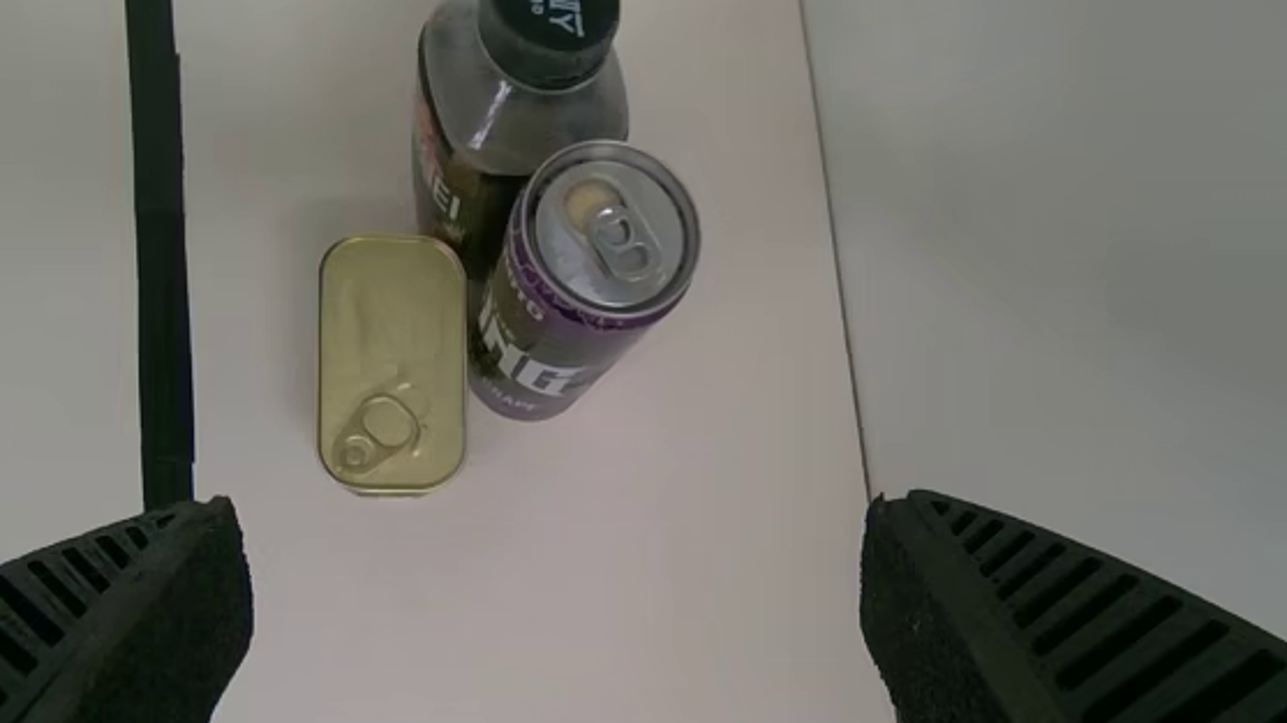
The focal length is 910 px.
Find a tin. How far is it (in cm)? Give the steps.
Pixel: (391, 384)
Endpoints: (389, 493), (394, 237)
Apparent size = sqrt((394 - 389)^2 + (493 - 237)^2) = 256 px
Actual size ≈ 9.9 cm
Distance from the camera = focal length * actual size / apparent size = 910 * 9.9 / 256 = 35.2 cm
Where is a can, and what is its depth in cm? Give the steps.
Pixel: (597, 266)
Endpoints: (501, 257), (667, 315)
Apparent size = sqrt((667 - 501)^2 + (315 - 257)^2) = 176 px
Actual size ≈ 5.3 cm
Distance from the camera = focal length * actual size / apparent size = 910 * 5.3 / 176 = 27.4 cm
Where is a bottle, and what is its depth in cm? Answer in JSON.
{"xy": [518, 70], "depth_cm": 26.4}
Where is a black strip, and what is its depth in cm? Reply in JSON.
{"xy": [165, 343], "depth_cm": 36.8}
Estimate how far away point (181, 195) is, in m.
0.378
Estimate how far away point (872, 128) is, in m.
0.424
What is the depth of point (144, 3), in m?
0.385
